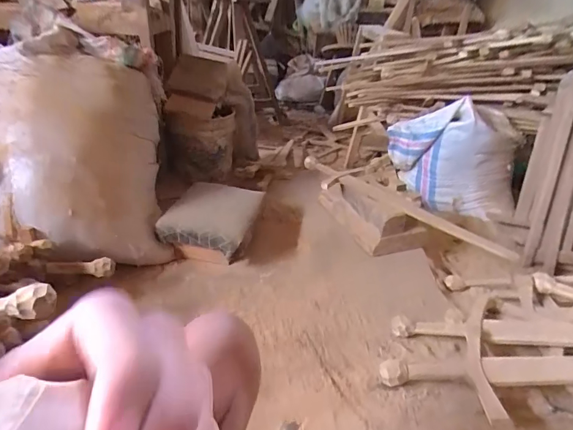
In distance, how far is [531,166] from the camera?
1614 mm

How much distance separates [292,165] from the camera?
243.1 cm

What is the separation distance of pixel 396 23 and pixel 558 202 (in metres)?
1.655

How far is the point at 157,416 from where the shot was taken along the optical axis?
0.108m

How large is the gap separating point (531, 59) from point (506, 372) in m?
1.256

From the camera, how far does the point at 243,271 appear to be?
1.400 m

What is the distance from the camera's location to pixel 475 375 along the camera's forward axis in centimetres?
88.9

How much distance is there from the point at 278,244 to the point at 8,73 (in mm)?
1061

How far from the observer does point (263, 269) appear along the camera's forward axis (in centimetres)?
135.7

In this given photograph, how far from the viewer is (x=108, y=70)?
54.77 inches

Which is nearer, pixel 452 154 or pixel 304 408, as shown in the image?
pixel 304 408

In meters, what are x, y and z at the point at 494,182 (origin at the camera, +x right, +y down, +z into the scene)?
(0.914, -0.144, 1.770)

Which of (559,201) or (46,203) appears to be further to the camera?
(559,201)

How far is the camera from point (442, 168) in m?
1.745

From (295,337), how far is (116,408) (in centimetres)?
100.2

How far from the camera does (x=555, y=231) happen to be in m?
1.463

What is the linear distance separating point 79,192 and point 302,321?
2.506ft

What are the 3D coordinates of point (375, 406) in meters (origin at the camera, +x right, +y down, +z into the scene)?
(0.202, 0.434, 0.913)

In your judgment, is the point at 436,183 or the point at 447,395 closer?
the point at 447,395

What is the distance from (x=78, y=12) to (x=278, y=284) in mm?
1362

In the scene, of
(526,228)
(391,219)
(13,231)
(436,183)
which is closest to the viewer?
(13,231)

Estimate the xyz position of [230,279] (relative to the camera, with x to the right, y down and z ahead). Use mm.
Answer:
(-197, 227, 1413)

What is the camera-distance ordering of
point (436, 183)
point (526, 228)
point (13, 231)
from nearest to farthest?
point (13, 231)
point (526, 228)
point (436, 183)
